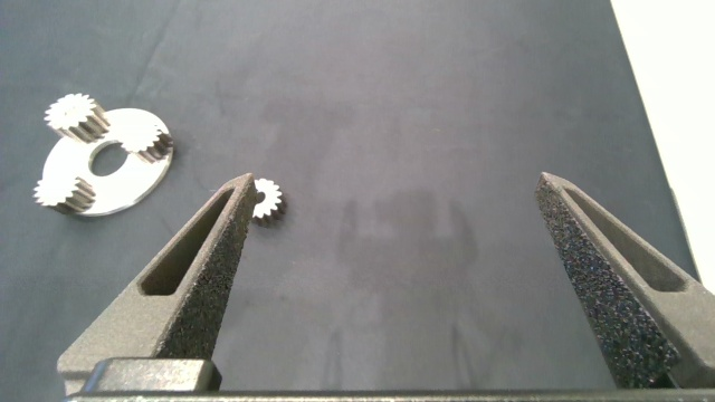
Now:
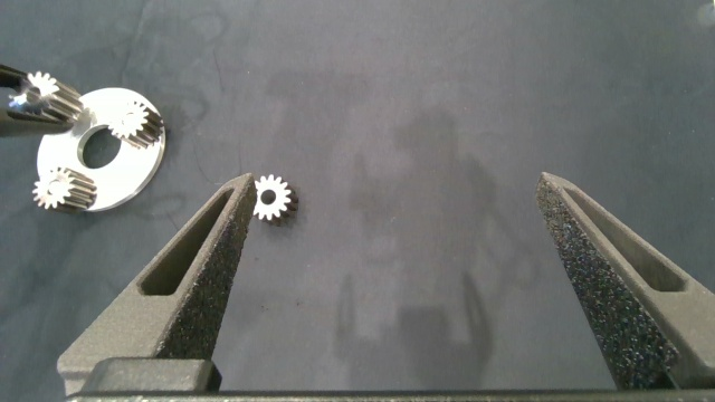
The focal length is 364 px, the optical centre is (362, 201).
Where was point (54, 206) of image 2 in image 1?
[53, 204]
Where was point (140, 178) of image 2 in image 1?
[142, 189]
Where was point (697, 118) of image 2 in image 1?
[629, 140]
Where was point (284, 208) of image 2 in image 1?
[275, 207]
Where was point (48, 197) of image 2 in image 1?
[48, 196]
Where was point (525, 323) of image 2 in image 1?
[496, 313]
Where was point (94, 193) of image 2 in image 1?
[93, 199]
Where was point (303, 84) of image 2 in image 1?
[295, 108]
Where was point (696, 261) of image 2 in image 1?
hidden
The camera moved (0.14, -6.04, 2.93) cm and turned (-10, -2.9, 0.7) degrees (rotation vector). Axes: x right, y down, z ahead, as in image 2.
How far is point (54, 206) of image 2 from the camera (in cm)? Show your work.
In image 1: (53, 204)
Lens distortion: small
Corrected for the turn = (53, 204) rotated by (10, 2.9, -0.7) degrees = (79, 145)
Parallax in y = 145 − 206 = -61 px
Pixels from centre = 145 − 201 = -56 px
Depth = (focal length × move down − pixels from centre × move ahead) / parallax = (364 × (-6.04) − (-56) × 2.93) / (-61) = (-2198.56 − (-164.08)) / (-61) = -2034.48 / (-61) = 33.4 cm
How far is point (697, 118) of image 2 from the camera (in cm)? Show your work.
In image 1: (629, 140)
Lens distortion: small
Corrected for the turn = (629, 140) rotated by (10, 2.9, -0.7) degrees = (671, 64)
Parallax in y = 64 − 118 = -54 px
Pixels from centre = 64 − 201 = -137 px
Depth = (focal length × move down − pixels from centre × move ahead) / parallax = (364 × (-6.04) − (-137) × 2.93) / (-54) = (-2198.56 − (-401.41)) / (-54) = -1797.15 / (-54) = 33.3 cm
